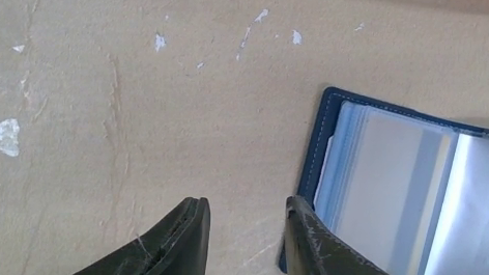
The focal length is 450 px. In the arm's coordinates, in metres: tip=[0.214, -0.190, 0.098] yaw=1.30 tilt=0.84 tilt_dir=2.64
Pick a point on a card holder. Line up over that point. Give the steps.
Card holder: pixel (450, 197)
Going straight down, the gripper lands at: (211, 176)
Error right in the image ≈ 0.136 m
Error up in the image ≈ -0.014 m
Image right, in the arm's axes = (cos(yaw), sin(yaw)) = (cos(1.30), sin(1.30)) = (0.267, 0.964)
Image up, in the arm's axes = (-sin(yaw), cos(yaw)) = (-0.964, 0.267)
Move = error right · image right + error up · image up = 0.136 · (0.267, 0.964) + (-0.014) · (-0.964, 0.267) = (0.050, 0.127) m
New position = tip + move = (0.214, -0.190) + (0.050, 0.127) = (0.264, -0.063) m
Distance to move = √(0.050² + 0.127²) = 0.136 m
Lined up before moving (within 0.02 m)? 0.136 ≥ 0.02, so no
